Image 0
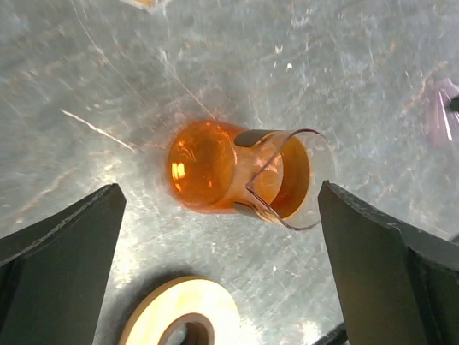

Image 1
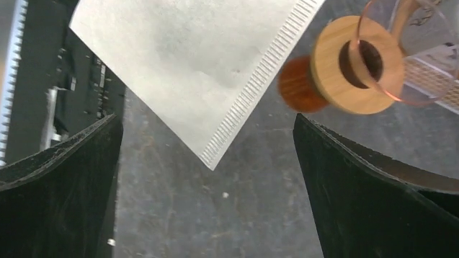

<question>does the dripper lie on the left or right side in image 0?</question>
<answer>Left</answer>
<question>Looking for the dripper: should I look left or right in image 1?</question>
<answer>Right</answer>
